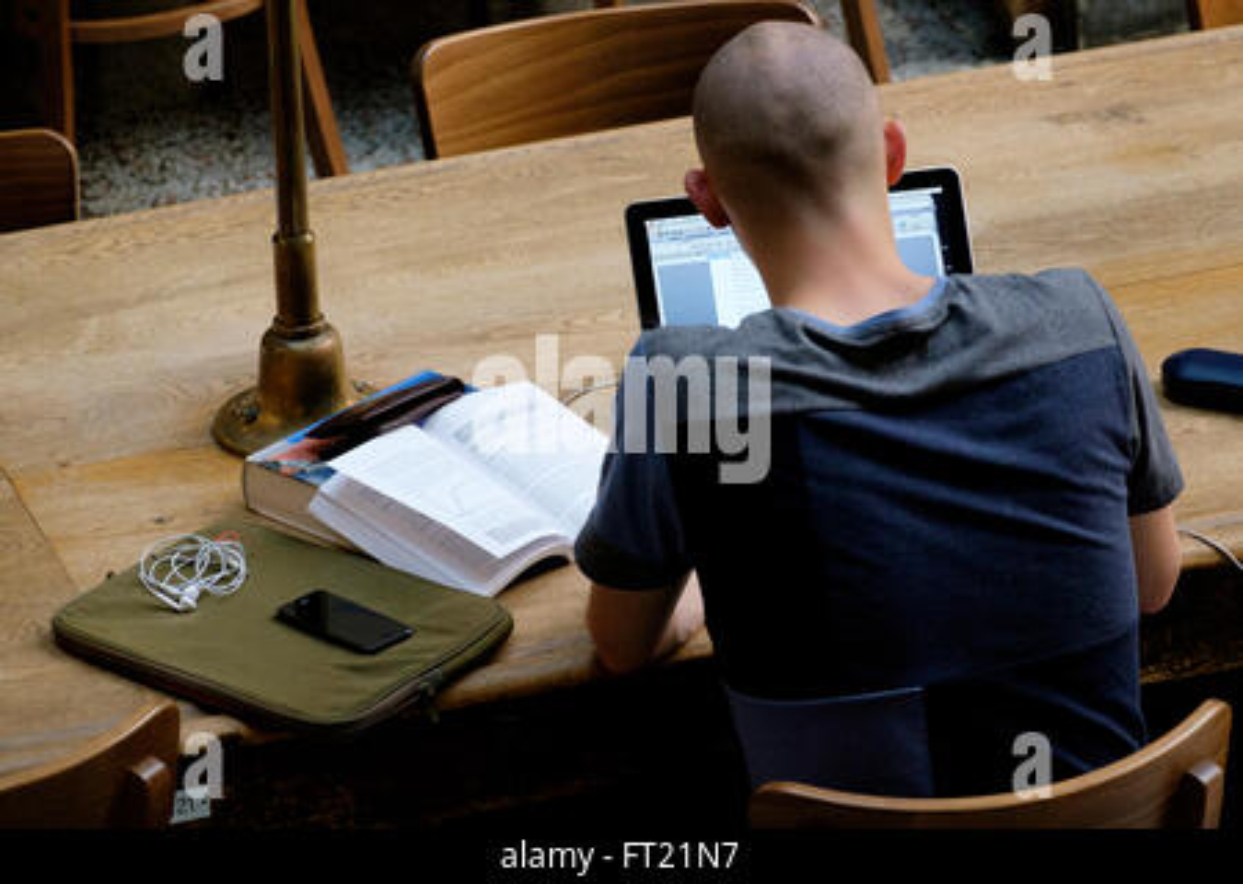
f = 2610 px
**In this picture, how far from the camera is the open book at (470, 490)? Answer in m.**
2.249 m

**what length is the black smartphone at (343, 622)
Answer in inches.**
4.2 in

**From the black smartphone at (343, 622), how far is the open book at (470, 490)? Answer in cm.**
19.8 cm

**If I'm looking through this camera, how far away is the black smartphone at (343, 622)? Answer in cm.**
211.0 cm

